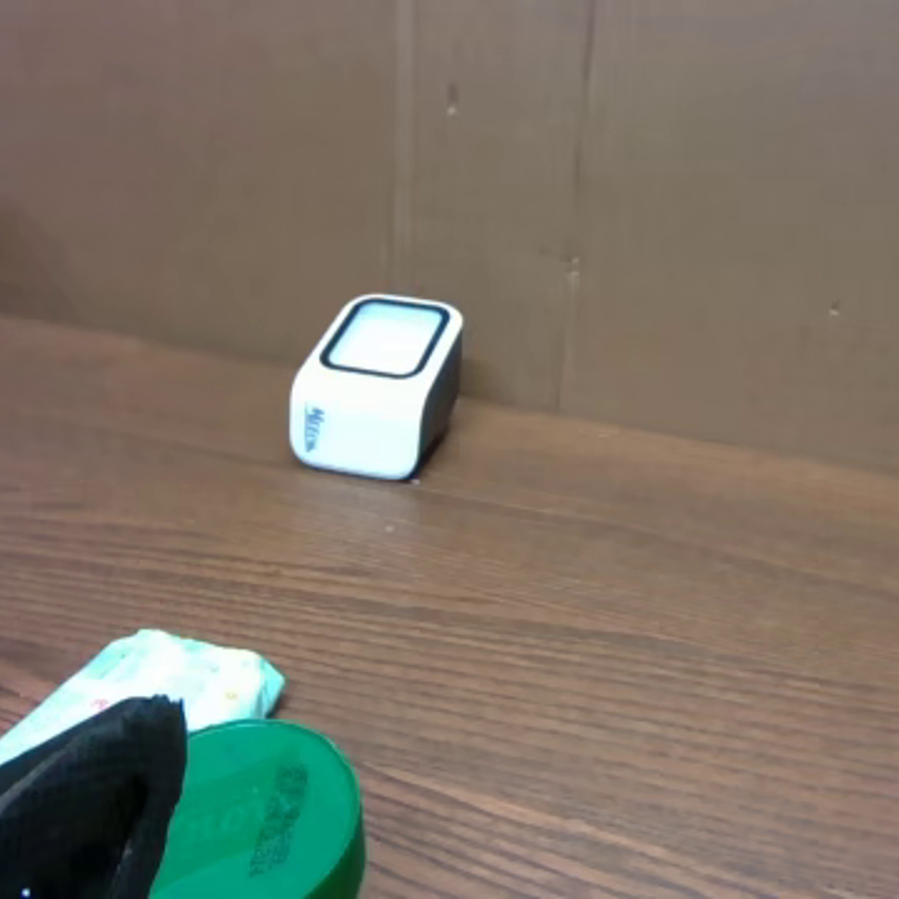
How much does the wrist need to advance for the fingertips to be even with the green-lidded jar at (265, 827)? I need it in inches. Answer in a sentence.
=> It's 2.7 inches.
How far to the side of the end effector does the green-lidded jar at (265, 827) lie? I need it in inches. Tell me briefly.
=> For the green-lidded jar at (265, 827): 3.0 inches to the left.
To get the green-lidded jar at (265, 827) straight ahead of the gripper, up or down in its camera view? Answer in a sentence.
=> Camera frame says down.
